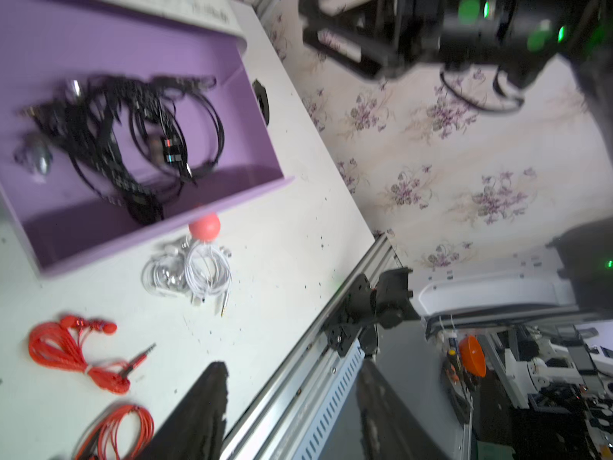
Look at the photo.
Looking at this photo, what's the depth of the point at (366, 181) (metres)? 0.795 metres.
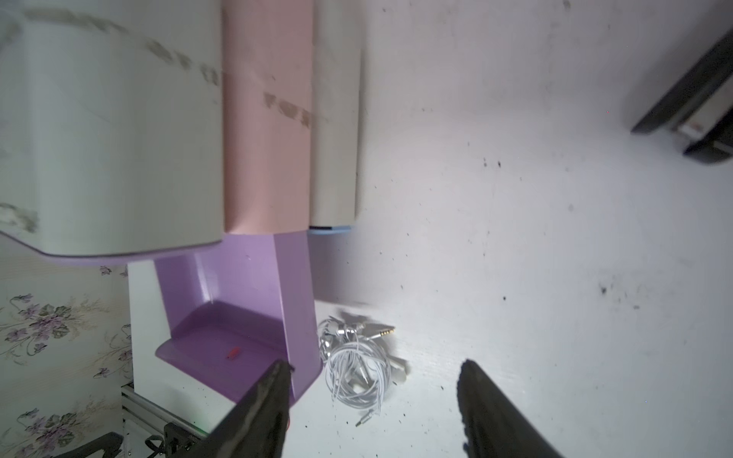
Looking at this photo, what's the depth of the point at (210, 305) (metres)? 0.310 metres.
